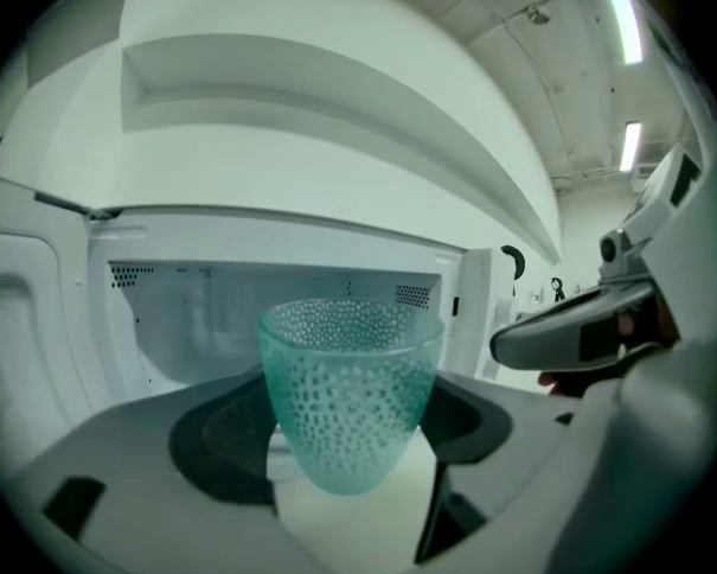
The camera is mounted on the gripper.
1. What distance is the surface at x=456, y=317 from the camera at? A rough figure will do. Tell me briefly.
The camera depth at the surface at x=456, y=317 is 200 millimeters.
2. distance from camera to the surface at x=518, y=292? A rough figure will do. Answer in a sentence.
Relative to the camera, the surface at x=518, y=292 sits at a depth of 1165 millimeters.
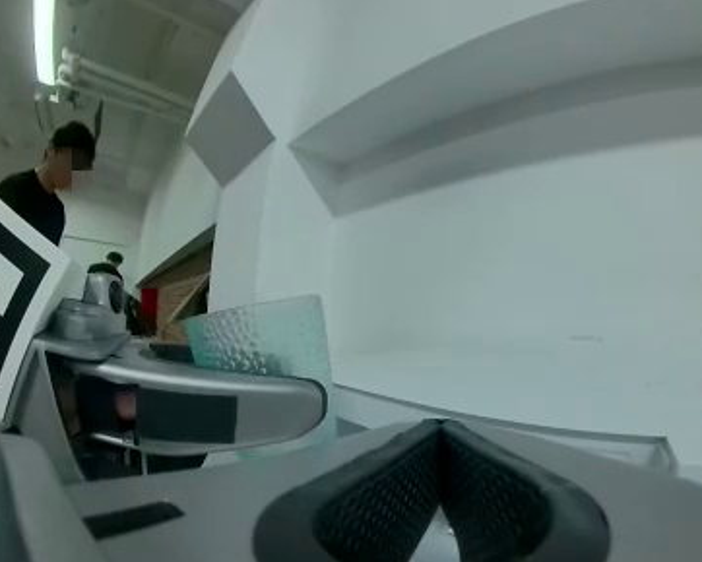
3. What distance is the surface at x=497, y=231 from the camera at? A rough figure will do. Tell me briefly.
The camera depth at the surface at x=497, y=231 is 442 millimeters.
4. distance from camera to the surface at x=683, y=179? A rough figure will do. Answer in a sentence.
Relative to the camera, the surface at x=683, y=179 sits at a depth of 218 millimeters.
